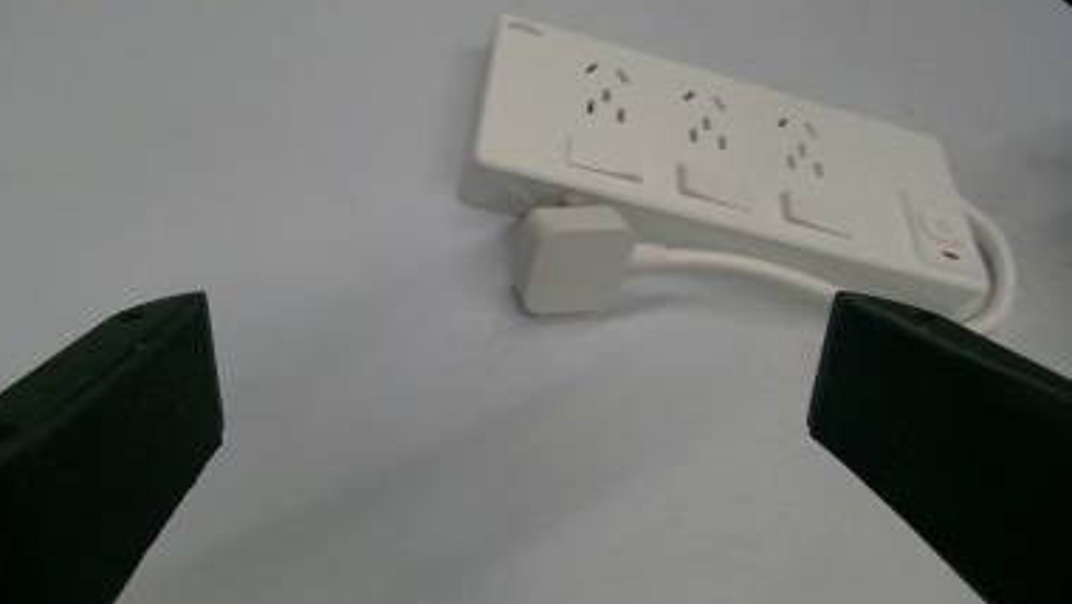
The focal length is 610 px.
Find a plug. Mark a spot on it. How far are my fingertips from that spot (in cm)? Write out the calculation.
Where the fingertips would meet: at (528, 318), depth ≈ 11.2 cm
Plug: at (576, 241), depth ≈ 19.7 cm
Ahead = object depth − fingertip depth = 19.7 − 11.2 = 8.5 cm
Right of the fingertips ≈ 2.3 cm
Down from the fingertips ≈ -2.3 cm
Straight-line distance = √(ahead² + right² + down²) = √(8.5² + 2.3² + (-2.3)²) = 9.1 cm
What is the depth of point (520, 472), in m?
0.19
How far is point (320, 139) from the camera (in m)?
0.24
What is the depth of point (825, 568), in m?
0.20
